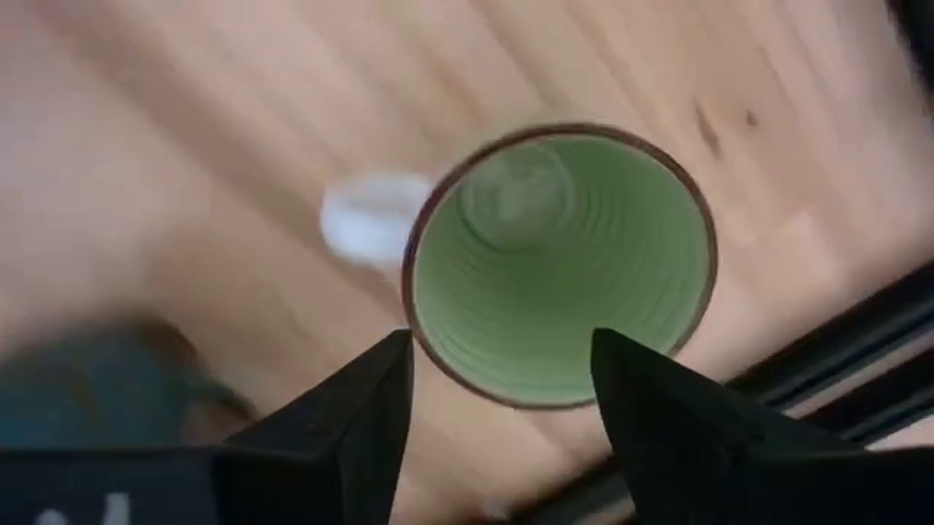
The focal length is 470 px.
To line the gripper up with the green mug, it needs to move 2.4 cm to the right.
The approach-axis offset between the TCP and the green mug is 10.9 cm.
